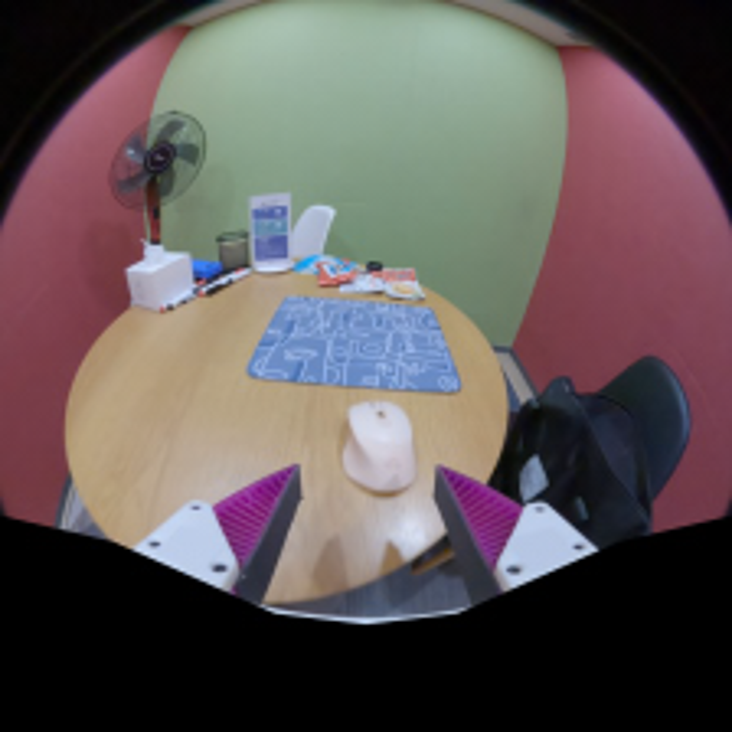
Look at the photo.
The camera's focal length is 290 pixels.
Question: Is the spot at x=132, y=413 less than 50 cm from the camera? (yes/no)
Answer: Yes.

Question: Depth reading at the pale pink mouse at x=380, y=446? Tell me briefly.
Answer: Close to 25.5 cm.

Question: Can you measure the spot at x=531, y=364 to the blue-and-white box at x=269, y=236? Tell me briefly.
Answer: Approximately 162.2 cm.

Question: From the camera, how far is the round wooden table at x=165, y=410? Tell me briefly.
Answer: 29.7 cm, roughly.

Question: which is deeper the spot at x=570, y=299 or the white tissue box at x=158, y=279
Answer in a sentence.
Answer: The farther one is the spot at x=570, y=299.

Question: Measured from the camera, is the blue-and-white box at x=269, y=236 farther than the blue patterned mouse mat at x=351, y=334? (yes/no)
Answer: Yes.

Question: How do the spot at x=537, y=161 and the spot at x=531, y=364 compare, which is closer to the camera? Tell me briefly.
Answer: Closer: the spot at x=537, y=161

